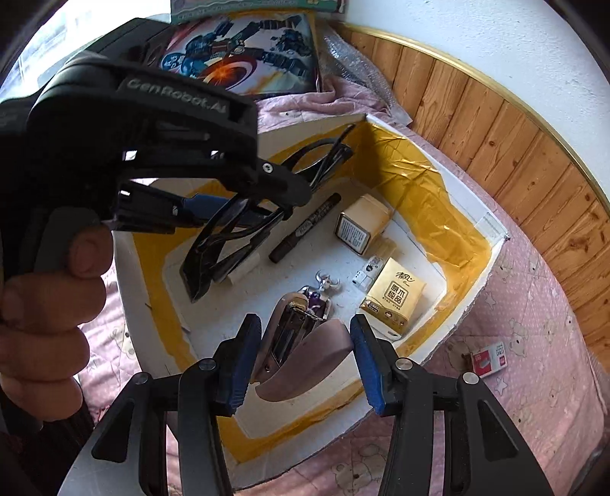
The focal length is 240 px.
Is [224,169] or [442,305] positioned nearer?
[224,169]

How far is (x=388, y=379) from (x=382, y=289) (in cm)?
16.9

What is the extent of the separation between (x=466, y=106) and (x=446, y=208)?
0.346 m

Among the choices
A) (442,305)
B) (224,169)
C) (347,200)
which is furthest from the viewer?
(347,200)

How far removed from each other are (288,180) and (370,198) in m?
0.178

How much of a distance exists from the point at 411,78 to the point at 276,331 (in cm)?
61.4

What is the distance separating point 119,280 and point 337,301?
0.206 m

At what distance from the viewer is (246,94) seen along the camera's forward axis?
44.2 cm

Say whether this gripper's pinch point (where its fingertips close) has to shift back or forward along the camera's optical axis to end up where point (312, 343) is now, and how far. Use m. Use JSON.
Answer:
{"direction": "back", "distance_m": 0.026}

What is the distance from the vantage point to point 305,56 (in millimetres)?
424

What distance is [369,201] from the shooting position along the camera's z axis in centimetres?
26.5

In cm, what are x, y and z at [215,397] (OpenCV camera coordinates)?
(-3.0, 4.6, 6.4)

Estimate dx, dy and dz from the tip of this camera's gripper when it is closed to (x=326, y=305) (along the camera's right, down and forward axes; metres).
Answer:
(0.022, 0.011, 0.107)

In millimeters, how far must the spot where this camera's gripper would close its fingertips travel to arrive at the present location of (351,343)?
32

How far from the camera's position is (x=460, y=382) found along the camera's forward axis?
0.062 m

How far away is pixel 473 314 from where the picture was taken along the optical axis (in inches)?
9.79

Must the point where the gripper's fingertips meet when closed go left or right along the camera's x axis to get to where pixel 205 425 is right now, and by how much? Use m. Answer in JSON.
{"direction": "left", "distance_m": 0.028}

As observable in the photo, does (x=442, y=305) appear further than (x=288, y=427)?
Yes

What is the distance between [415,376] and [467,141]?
544mm

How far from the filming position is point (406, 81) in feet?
1.367

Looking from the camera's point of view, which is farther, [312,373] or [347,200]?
[347,200]

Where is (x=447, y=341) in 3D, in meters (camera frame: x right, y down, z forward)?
(0.172, 0.099, 0.231)

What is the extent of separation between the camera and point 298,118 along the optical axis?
0.434m

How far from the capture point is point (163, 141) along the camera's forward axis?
5.6cm

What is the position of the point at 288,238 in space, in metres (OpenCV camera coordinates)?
(-0.019, -0.023, 0.270)

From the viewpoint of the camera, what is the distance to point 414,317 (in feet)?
0.795

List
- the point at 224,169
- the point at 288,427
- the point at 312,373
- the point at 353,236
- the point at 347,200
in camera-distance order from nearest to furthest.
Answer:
1. the point at 224,169
2. the point at 312,373
3. the point at 288,427
4. the point at 353,236
5. the point at 347,200
